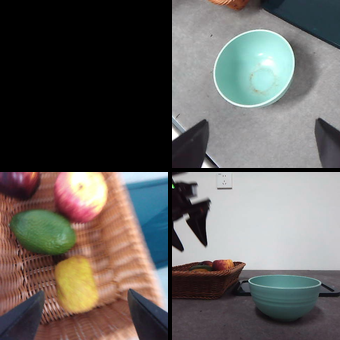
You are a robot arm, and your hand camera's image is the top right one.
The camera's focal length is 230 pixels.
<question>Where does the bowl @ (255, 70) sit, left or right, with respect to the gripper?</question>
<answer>left</answer>
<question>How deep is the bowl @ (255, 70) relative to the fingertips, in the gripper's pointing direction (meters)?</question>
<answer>0.251</answer>
